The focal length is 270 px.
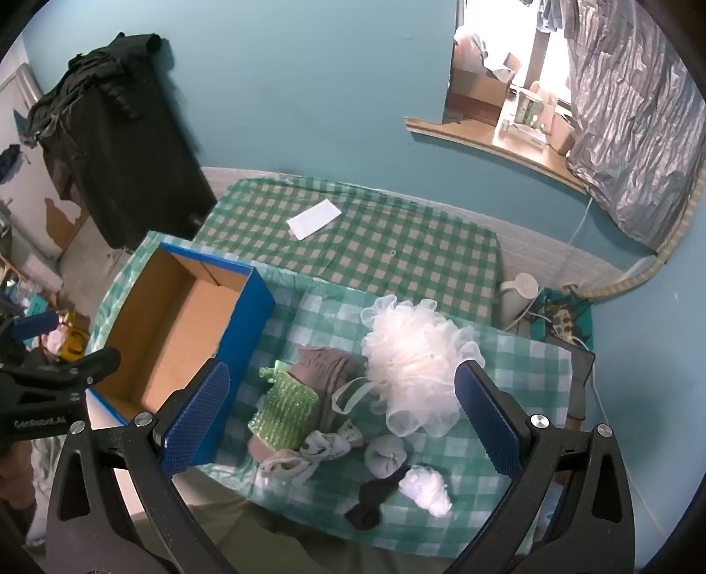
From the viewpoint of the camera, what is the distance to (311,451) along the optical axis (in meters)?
0.290

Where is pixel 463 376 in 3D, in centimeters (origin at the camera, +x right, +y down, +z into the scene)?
(5.2, 3.8, 10.4)

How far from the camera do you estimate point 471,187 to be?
31.60 inches

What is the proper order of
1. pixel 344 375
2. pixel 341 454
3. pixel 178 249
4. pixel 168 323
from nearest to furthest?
pixel 341 454 → pixel 344 375 → pixel 178 249 → pixel 168 323

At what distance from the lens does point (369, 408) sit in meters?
0.371

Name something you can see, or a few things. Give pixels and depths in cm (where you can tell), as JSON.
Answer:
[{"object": "white wad", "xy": [426, 485], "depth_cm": 27.1}, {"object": "black sock", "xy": [373, 496], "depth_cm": 28.4}, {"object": "white mesh bath pouf", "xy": [414, 358]}, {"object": "grey-brown cloth", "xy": [328, 366], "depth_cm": 35.2}, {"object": "rolled grey sock", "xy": [386, 455], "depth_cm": 29.7}, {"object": "window ledge", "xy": [498, 141]}]

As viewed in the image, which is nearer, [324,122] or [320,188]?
[324,122]

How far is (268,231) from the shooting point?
3.260 feet

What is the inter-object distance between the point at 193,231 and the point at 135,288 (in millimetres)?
1040

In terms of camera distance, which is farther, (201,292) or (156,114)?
(156,114)

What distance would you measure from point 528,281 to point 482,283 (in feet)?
1.041

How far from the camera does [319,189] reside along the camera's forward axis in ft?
3.351

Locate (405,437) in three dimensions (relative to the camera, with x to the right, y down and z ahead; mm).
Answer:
(91, 219, 346)

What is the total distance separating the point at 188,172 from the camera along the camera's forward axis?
108.0 centimetres

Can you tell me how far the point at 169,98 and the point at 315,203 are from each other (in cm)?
83.6

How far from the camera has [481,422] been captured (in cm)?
8.4

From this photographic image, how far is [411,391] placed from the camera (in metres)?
0.286

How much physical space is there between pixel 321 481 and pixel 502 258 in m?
1.045
